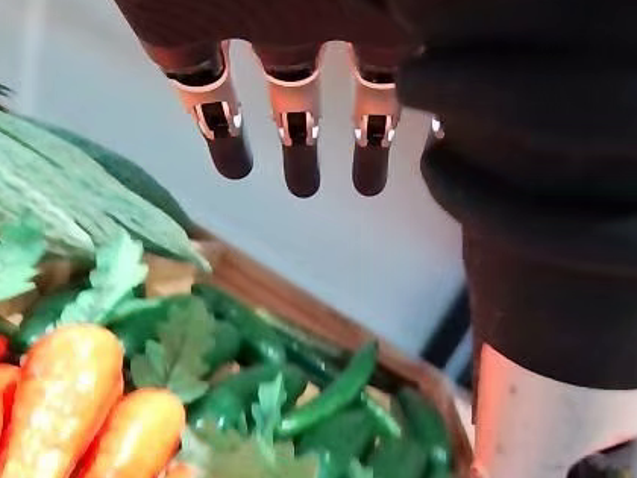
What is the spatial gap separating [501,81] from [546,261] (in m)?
0.025

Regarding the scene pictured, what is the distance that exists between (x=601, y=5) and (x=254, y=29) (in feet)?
0.214

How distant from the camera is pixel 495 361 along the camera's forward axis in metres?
0.077

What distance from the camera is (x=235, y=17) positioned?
0.091 metres

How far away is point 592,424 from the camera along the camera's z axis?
70 mm

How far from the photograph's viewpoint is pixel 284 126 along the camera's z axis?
7.05 inches

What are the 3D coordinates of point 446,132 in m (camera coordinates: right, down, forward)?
(0.018, -0.015, 0.065)

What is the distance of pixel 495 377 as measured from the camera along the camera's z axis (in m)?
0.078

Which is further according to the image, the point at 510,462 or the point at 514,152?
the point at 510,462

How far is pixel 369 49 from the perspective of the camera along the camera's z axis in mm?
132

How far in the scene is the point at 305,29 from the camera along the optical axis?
0.091 meters

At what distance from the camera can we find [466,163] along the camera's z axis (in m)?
0.063

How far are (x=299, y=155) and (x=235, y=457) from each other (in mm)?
116

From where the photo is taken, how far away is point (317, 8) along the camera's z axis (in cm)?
8.5

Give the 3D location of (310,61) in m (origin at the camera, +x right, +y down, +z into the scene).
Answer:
(-0.002, -0.053, 0.148)

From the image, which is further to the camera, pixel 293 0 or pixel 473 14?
pixel 293 0

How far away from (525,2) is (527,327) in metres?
0.045

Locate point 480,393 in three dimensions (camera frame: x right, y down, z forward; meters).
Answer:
(0.032, 0.030, 0.085)

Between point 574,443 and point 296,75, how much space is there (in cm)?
13.0

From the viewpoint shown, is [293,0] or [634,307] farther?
[293,0]
